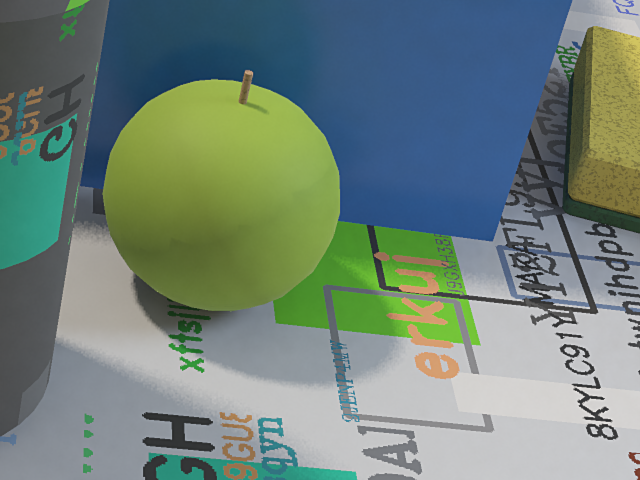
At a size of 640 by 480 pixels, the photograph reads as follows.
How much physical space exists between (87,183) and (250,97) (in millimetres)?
87

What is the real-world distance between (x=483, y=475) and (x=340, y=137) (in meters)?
0.131

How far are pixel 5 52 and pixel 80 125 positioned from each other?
4.1 cm

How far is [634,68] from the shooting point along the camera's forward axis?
26.06 inches

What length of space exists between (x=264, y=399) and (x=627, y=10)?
0.354m

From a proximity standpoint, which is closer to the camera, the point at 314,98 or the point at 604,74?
the point at 314,98

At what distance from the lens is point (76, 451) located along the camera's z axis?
1.509 ft

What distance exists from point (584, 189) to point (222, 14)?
6.14 inches

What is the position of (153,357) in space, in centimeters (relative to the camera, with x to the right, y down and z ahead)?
(-4.9, 3.5, 50.0)

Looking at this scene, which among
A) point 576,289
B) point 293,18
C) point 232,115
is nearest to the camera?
point 232,115

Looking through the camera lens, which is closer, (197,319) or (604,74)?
(197,319)

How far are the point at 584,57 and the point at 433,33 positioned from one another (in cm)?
14.7

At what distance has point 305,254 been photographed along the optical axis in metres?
0.500

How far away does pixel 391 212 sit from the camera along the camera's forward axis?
58.0 centimetres

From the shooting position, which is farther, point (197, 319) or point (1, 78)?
point (197, 319)

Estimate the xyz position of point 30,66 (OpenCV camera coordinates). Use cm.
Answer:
(-6.5, -3.9, 38.1)

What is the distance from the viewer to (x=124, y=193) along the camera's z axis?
0.494m

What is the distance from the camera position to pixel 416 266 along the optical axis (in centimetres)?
56.8

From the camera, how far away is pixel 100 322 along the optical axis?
508 mm

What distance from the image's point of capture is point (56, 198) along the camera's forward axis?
0.416 meters

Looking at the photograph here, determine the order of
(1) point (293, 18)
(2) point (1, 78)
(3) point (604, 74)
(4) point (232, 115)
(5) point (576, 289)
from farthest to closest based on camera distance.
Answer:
(3) point (604, 74)
(5) point (576, 289)
(1) point (293, 18)
(4) point (232, 115)
(2) point (1, 78)

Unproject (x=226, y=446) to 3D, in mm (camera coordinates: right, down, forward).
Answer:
(-26, 58, 475)

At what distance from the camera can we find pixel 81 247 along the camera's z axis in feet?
1.760
